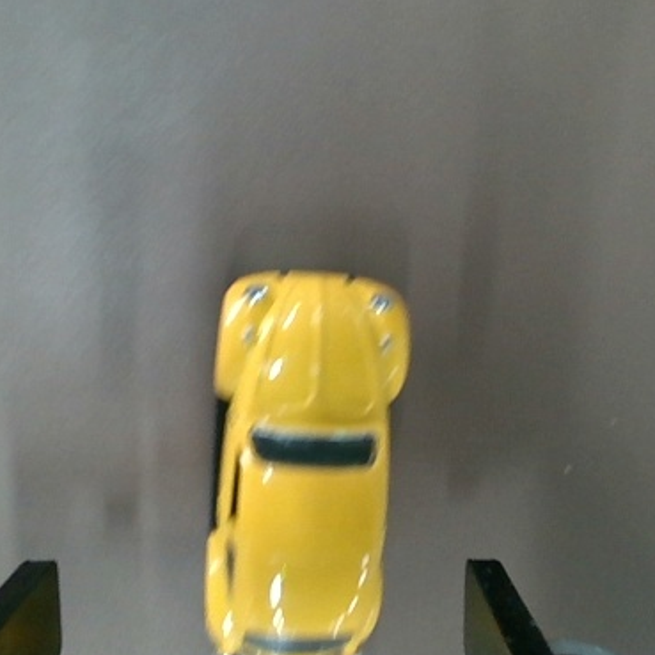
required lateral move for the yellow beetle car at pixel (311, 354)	Right.
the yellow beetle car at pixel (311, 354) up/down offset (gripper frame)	5.3 centimeters up.
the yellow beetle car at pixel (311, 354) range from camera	15.9 centimeters.
